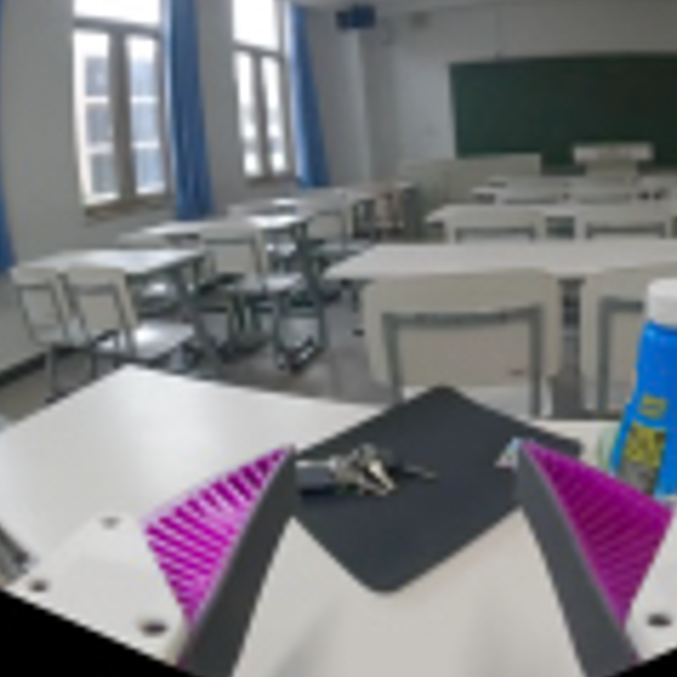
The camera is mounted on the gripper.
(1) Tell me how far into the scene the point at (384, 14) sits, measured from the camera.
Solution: 555.2 cm
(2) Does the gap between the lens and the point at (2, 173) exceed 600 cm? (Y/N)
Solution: N
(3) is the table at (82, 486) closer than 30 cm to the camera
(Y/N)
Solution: N
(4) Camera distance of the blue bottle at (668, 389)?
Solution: 25.2 cm
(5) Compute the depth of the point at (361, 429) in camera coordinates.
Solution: 54.4 cm
